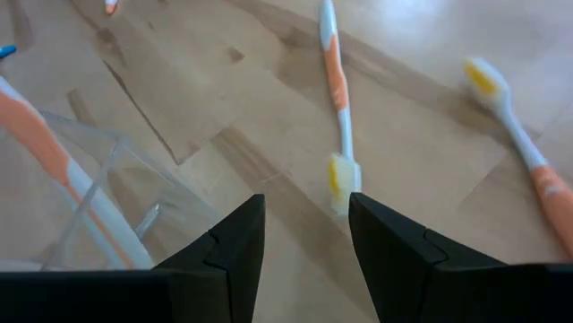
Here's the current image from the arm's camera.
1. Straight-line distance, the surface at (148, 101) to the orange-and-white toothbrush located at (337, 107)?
5.9 inches
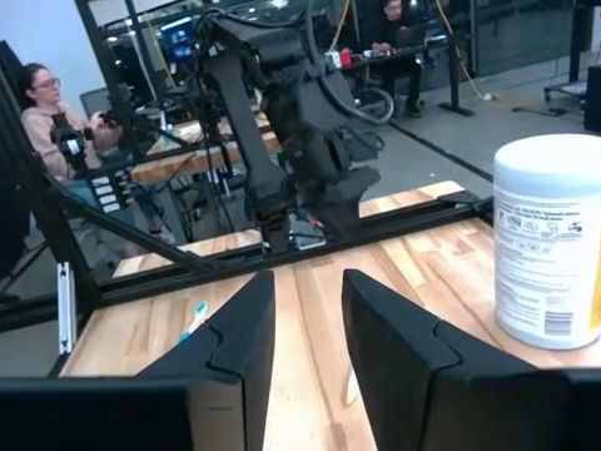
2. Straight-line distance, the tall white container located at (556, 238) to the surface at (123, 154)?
71.6 inches
